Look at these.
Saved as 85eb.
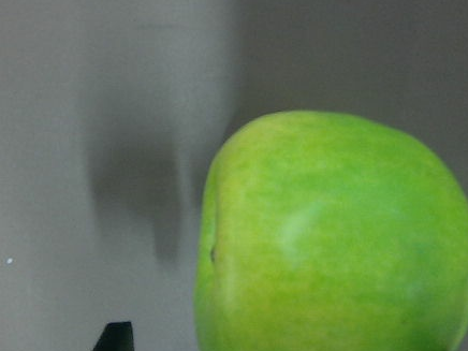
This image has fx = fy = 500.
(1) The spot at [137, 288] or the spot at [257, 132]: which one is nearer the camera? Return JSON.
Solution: {"estimate": "spot at [257, 132]"}
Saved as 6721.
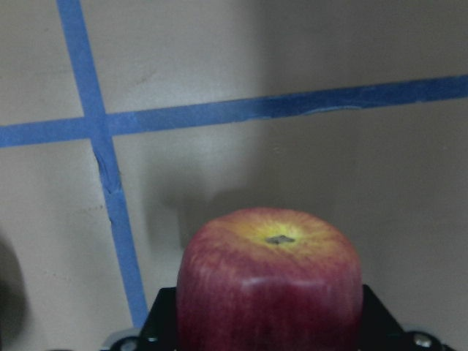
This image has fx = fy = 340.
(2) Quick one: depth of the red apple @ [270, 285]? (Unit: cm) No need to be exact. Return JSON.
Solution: {"estimate_cm": 11}
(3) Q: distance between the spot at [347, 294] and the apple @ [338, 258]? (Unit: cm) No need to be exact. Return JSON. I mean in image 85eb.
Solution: {"estimate_cm": 1}
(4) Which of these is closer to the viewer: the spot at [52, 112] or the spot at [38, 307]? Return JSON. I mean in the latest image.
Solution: {"estimate": "spot at [52, 112]"}
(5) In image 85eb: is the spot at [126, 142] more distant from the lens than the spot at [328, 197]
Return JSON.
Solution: {"estimate": true}
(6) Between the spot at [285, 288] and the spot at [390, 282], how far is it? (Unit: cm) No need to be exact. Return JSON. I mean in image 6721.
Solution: {"estimate_cm": 10}
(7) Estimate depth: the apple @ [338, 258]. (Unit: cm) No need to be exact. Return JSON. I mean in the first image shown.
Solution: {"estimate_cm": 13}
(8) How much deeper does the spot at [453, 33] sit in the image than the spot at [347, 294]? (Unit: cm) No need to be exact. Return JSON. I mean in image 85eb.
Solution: {"estimate_cm": 3}
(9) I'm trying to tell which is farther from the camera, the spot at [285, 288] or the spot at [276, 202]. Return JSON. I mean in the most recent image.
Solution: {"estimate": "spot at [276, 202]"}
